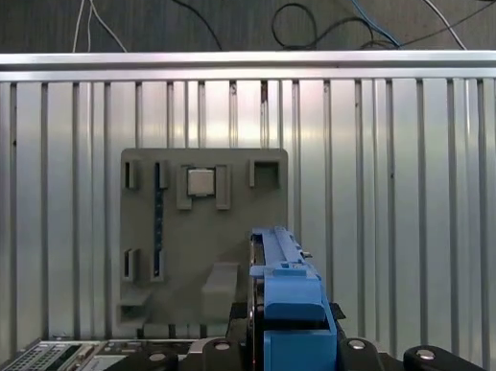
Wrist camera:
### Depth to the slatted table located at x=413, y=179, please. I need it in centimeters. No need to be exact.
About 48 cm.

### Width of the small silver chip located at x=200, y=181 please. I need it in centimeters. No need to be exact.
About 3 cm.

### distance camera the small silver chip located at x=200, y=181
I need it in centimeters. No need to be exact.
About 46 cm.

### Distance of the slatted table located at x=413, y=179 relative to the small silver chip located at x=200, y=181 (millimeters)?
About 269 mm.

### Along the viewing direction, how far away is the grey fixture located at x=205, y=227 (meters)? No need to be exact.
About 0.47 m.

